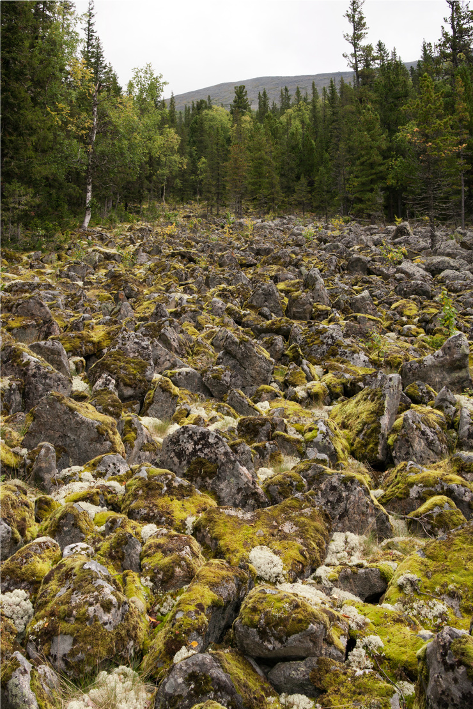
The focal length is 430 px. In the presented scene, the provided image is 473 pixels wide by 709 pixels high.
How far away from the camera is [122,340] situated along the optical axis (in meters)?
12.6

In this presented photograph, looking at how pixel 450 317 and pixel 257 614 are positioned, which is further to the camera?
pixel 450 317

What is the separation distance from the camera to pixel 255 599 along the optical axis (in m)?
4.19

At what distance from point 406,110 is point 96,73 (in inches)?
1398

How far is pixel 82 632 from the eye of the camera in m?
3.91

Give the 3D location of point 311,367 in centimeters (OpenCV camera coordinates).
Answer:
(259, 45, 1491)

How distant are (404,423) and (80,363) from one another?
8913 mm

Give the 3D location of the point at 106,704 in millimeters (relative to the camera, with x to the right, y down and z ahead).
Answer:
(-1057, 2849, 3516)

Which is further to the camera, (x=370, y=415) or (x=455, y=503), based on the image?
(x=370, y=415)

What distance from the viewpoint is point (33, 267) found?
81.6ft

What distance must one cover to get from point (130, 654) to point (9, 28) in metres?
36.8

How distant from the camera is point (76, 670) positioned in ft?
12.5

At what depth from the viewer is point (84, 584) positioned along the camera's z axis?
13.8 feet

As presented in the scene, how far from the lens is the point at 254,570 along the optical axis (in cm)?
527

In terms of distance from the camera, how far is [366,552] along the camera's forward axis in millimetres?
6270

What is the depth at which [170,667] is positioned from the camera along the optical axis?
3.70 meters

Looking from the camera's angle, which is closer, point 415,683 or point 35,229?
point 415,683

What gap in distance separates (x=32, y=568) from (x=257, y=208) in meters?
71.6

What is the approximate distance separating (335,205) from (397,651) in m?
68.9

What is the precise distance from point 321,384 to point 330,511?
6630 mm

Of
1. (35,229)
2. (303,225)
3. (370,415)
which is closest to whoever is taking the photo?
(370,415)

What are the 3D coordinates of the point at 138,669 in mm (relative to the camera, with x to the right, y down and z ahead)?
(-919, 2956, 4055)

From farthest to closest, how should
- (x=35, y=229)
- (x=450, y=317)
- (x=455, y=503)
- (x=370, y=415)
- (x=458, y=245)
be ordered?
(x=458, y=245), (x=35, y=229), (x=450, y=317), (x=370, y=415), (x=455, y=503)
